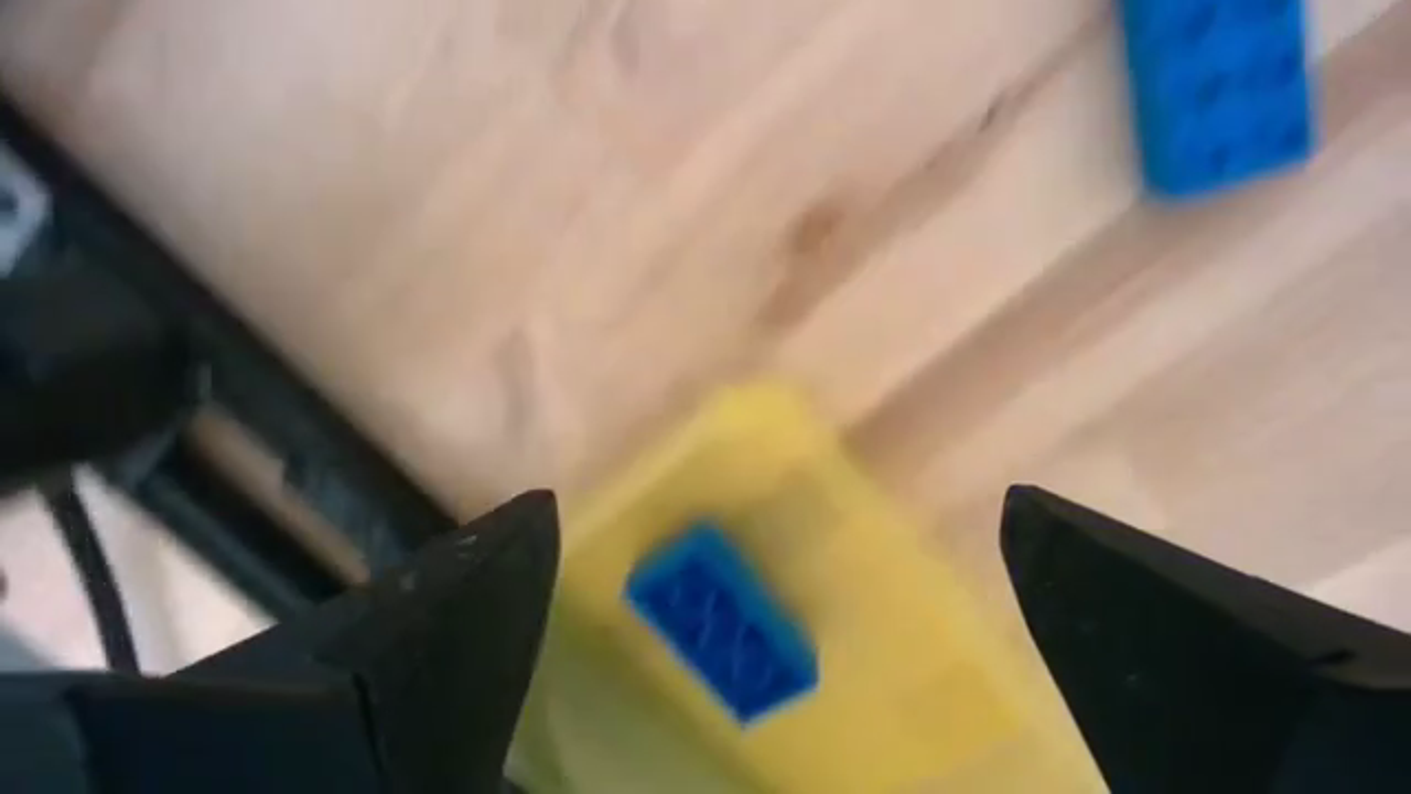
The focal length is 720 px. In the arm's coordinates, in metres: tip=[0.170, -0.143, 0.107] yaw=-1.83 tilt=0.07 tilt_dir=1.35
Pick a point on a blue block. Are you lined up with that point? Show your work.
Blue block: at (697, 594)
Spot straight below the gripper: (772, 332)
Offset right in the image ≈ -0.022 m
Offset up in the image ≈ -0.082 m
Image right, in the arm's axes = (cos(yaw), sin(yaw)) = (cos(-1.83), sin(-1.83)) = (-0.256, -0.967)
Image up, in the arm's axes = (-sin(yaw), cos(yaw)) = (0.967, -0.256)
Move = offset right · image right + offset up · image up = -0.022 · (-0.256, -0.967) + (-0.082) · (0.967, -0.256) = (-0.074, 0.042) m
New position = tip + move = (0.170, -0.143) + (-0.074, 0.042) = (0.096, -0.101) m
Length of the move = √((-0.074)² + 0.042²) = 0.085 m
Lined up (within 0.02 m)? 0.085 ≥ 0.02, so no
